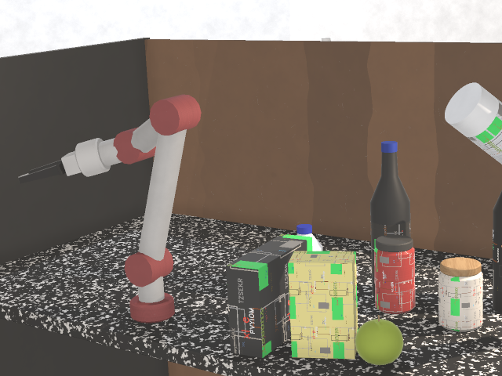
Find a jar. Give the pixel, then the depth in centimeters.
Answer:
[394,274], 183.4 centimeters

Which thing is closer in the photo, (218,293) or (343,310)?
(343,310)

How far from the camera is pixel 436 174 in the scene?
2192 millimetres

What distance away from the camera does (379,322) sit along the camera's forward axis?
1622 mm

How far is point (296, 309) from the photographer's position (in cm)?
166.0

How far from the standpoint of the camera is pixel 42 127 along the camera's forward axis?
2.35 metres

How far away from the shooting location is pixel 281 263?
5.643 feet

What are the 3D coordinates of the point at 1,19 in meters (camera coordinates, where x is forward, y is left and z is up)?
(3.820, 0.943, 0.640)

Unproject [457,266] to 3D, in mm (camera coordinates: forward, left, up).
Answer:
(1742, -357, -136)

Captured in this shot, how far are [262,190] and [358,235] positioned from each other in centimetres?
28.2

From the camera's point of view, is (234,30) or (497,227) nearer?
(497,227)

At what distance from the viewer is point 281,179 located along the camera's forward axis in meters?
2.44

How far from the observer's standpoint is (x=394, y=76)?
7.226ft

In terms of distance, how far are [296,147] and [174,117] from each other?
0.69 metres

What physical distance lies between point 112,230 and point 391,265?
0.93 meters

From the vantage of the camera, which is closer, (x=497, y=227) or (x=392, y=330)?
(x=392, y=330)

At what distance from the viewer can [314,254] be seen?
168.0 cm

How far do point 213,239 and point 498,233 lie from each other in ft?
2.64
